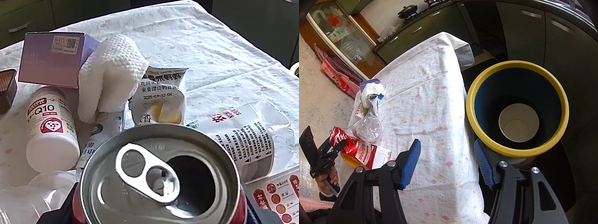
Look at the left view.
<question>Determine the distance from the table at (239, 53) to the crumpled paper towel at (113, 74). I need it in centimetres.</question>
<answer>24.0</answer>
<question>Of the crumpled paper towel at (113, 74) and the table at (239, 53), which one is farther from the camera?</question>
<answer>table</answer>
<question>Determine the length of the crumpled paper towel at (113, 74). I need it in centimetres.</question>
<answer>8.9</answer>
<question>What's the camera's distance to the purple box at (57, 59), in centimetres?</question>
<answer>22.3</answer>
